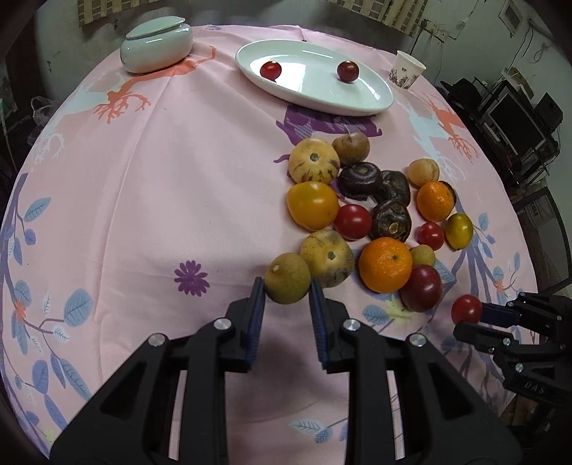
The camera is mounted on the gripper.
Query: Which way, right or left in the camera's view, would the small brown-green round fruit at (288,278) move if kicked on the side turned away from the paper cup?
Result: Right
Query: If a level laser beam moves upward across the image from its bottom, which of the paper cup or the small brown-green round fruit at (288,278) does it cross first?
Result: The small brown-green round fruit
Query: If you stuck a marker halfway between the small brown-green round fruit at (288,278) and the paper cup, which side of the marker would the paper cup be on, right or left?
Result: Right
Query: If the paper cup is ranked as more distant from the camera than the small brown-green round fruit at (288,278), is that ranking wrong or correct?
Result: Correct
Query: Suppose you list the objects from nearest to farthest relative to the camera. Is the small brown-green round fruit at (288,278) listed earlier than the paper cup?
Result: Yes
